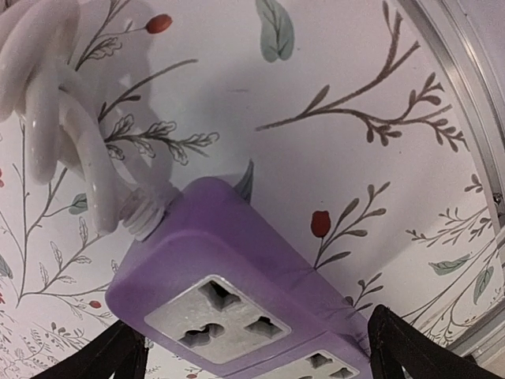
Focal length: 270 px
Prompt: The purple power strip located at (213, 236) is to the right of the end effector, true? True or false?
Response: false

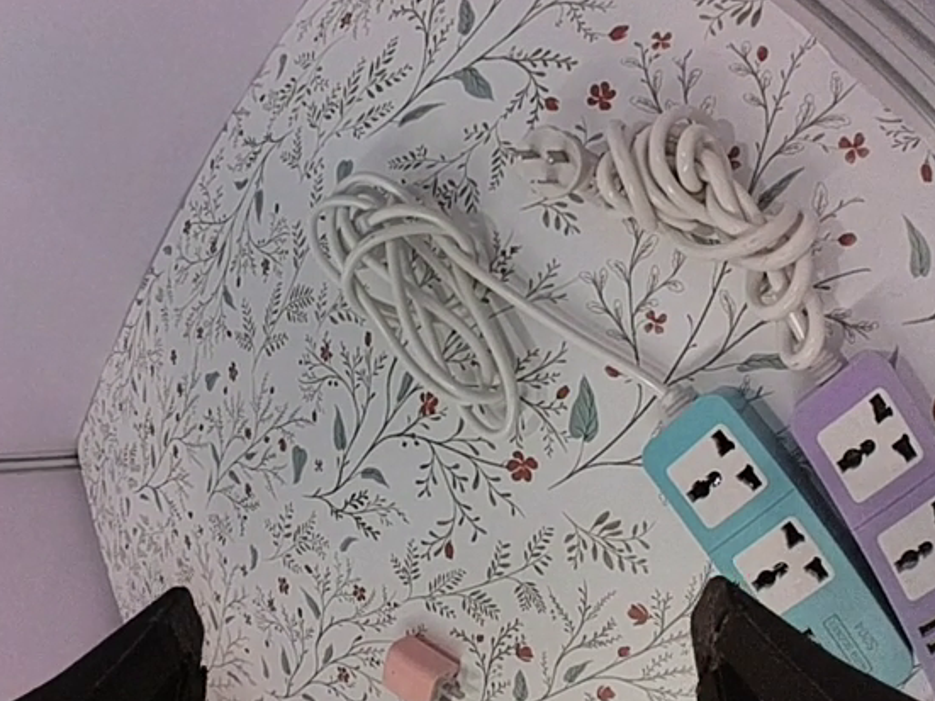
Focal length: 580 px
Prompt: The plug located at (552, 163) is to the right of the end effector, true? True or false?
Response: true

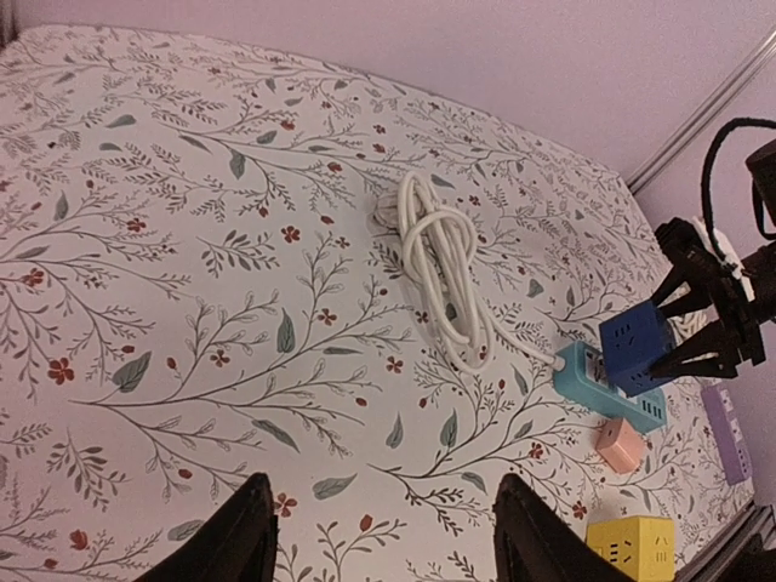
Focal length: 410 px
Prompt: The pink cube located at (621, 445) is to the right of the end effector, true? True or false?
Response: true

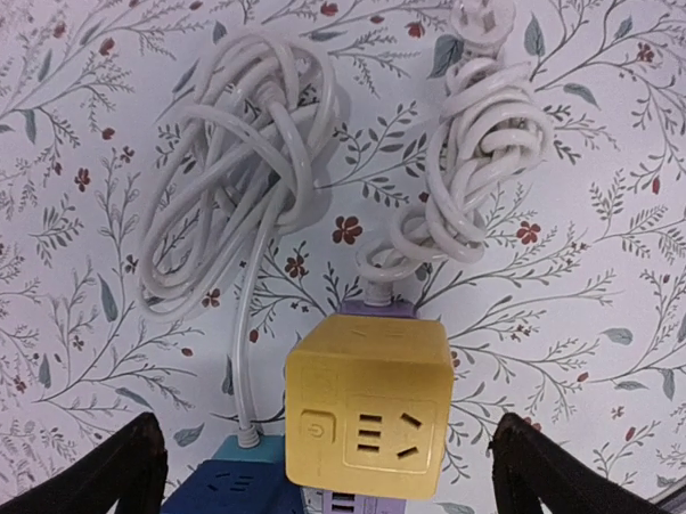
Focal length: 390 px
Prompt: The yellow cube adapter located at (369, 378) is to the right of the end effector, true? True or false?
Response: true

